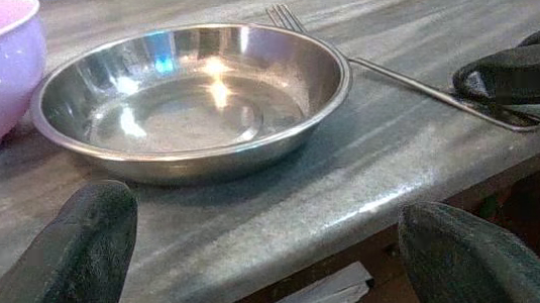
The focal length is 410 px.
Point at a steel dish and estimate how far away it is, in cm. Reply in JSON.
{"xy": [193, 94], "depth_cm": 24.1}
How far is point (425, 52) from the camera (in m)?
0.281
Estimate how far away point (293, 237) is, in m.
0.157
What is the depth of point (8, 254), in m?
0.155
